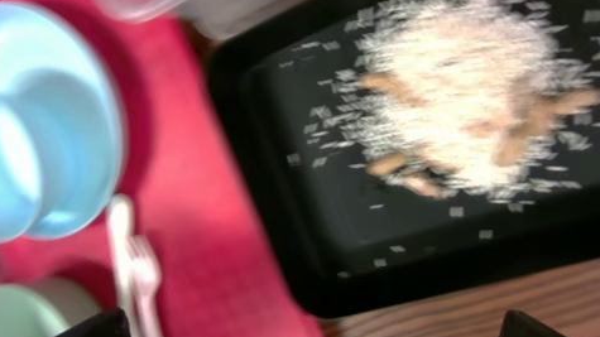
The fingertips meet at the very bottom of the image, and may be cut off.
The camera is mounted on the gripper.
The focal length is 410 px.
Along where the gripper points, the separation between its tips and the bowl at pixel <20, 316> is 0.22 m.
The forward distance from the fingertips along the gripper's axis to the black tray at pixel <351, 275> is 0.17 m.
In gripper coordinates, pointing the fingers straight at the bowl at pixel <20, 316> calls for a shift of 0.27 m to the left and 0.20 m down.
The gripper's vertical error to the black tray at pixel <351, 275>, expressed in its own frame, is 0.11 m down.
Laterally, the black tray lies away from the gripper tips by 0.03 m to the right.
